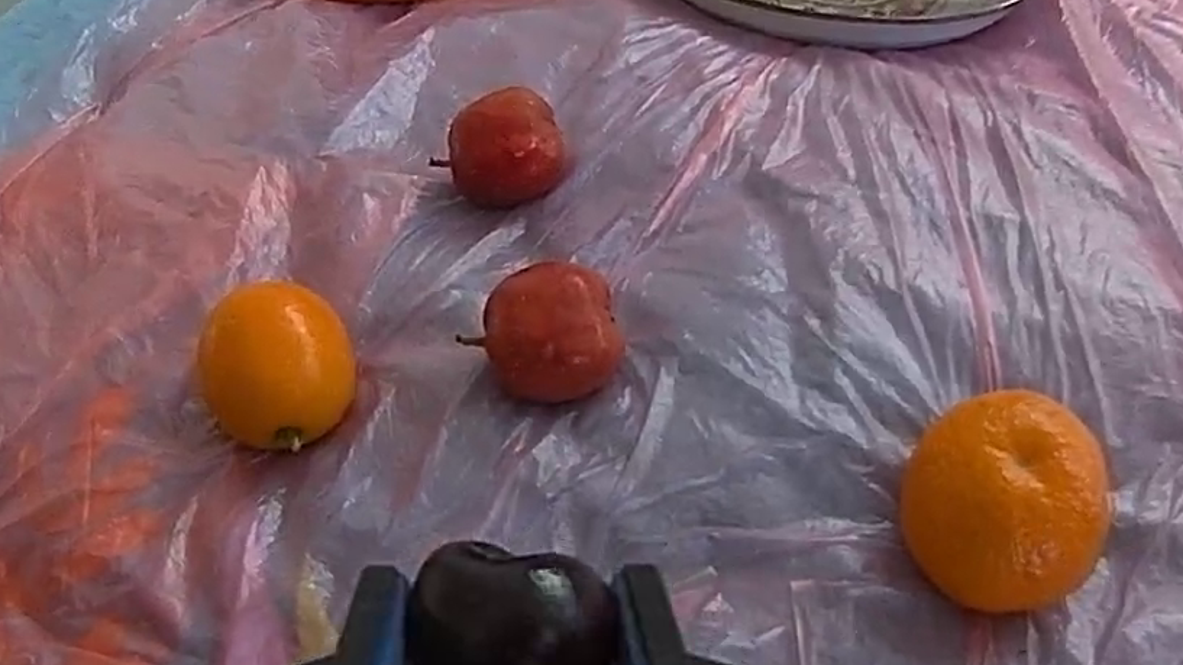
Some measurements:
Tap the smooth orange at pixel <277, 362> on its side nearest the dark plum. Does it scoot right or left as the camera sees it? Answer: Left
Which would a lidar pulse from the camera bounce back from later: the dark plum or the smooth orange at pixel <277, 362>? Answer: The smooth orange
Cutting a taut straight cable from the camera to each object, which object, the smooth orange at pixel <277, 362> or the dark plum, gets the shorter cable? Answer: The dark plum
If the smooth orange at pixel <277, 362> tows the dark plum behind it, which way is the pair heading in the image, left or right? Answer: Left
